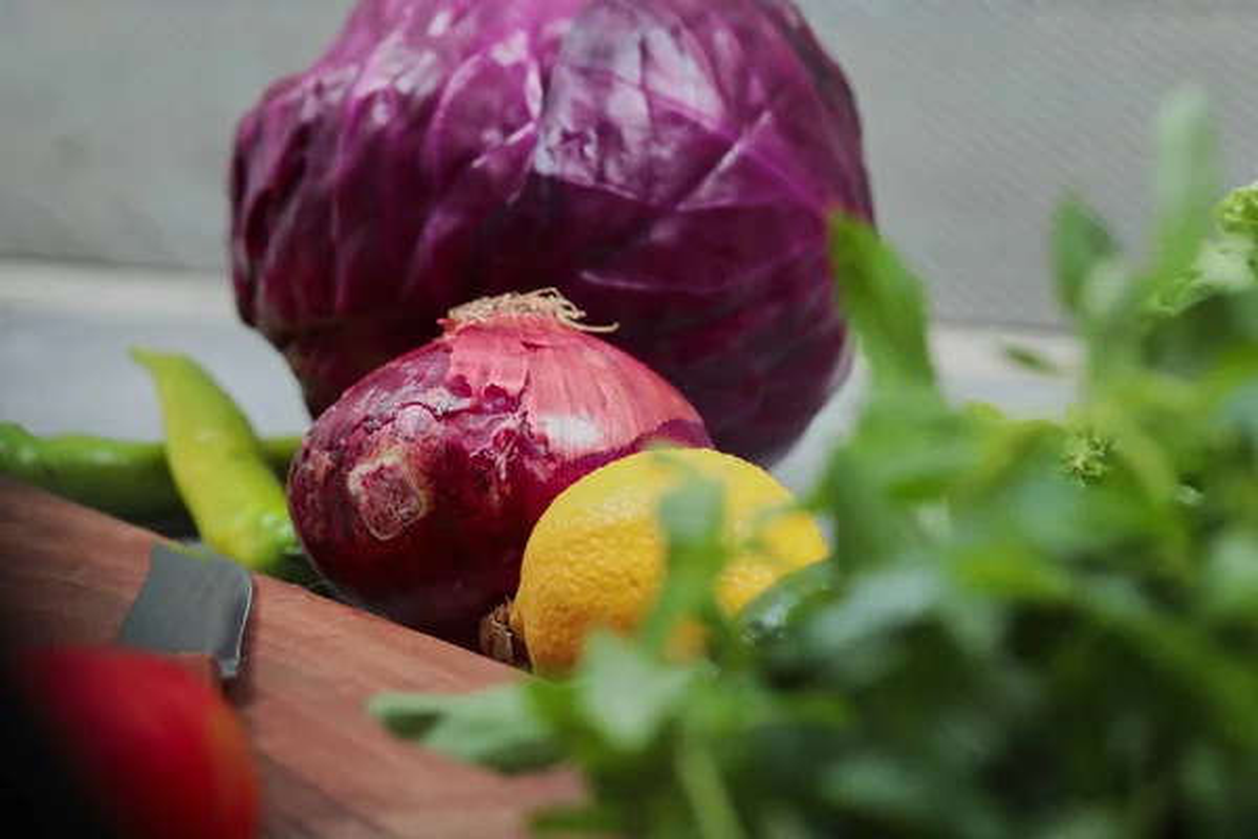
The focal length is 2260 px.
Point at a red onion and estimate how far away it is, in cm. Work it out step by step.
Location: (470, 458)
Opposite edges: (315, 567), (617, 349)
Span in pixels = sqrt((617 - 315)^2 + (567 - 349)^2) = 372 px
True span ≈ 8.7 cm
Distance from the camera = focal length * true span / span in pixels = 2260 * 8.7 / 372 = 52.9 cm
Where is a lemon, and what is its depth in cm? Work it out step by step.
Location: (632, 546)
Opposite edges: (518, 592), (791, 496)
Span in pixels = sqrt((791 - 518)^2 + (592 - 496)^2) = 289 px
True span ≈ 5.7 cm
Distance from the camera = focal length * true span / span in pixels = 2260 * 5.7 / 289 = 44.6 cm
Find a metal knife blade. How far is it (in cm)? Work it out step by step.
Location: (191, 607)
Opposite edges: (141, 590), (244, 624)
Span in pixels = sqrt((244 - 141)^2 + (624 - 590)^2) = 108 px
True span ≈ 2.4 cm
Distance from the camera = focal length * true span / span in pixels = 2260 * 2.4 / 108 = 50.2 cm
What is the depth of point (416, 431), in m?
0.526
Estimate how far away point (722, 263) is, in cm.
64.9
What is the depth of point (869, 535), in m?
0.331
